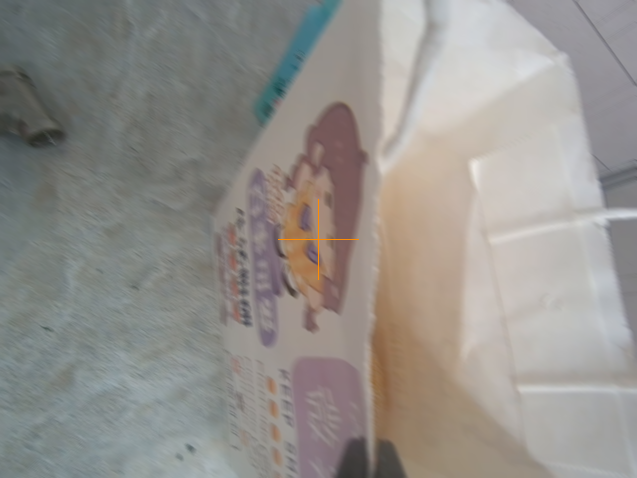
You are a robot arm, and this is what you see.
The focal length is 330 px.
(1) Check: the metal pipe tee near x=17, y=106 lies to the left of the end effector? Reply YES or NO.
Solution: YES
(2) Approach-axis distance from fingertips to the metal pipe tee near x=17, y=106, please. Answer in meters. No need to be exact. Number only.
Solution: 0.20
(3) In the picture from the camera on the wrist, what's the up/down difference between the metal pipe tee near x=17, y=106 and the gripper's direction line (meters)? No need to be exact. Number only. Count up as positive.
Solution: 0.07
